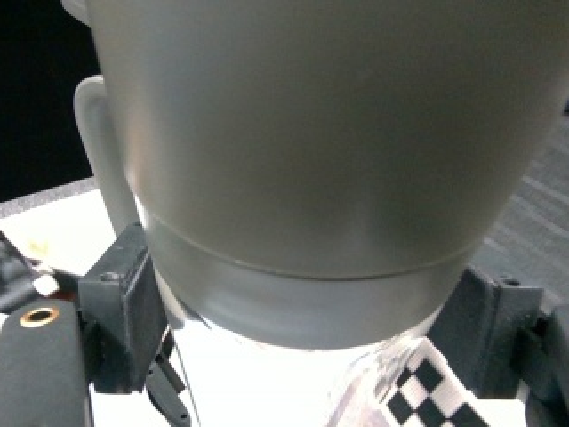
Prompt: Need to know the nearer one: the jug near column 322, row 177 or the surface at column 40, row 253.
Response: jug near column 322, row 177

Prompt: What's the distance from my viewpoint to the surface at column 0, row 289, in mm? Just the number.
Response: 138

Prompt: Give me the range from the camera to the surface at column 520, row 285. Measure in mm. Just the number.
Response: 74

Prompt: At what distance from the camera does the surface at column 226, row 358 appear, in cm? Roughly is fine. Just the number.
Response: 7

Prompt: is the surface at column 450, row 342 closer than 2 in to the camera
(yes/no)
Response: no

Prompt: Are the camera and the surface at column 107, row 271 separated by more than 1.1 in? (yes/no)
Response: yes

